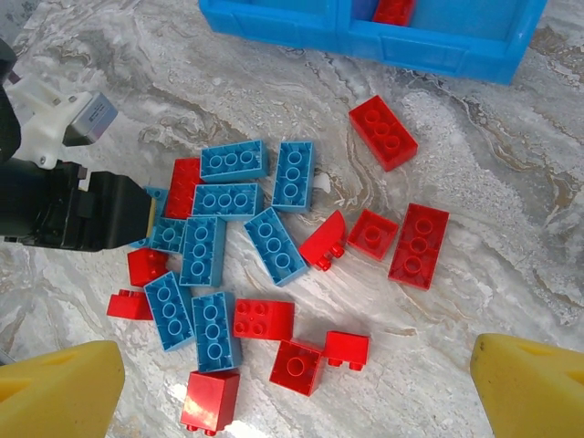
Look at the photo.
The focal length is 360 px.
Q: In a left-to-right scan of the image, is the bin located at <429, 41> met after or before the midpoint?
A: After
Q: In a per-half count of items, which half's total, left or right, does the bin located at <429, 41> not add to?
A: Left
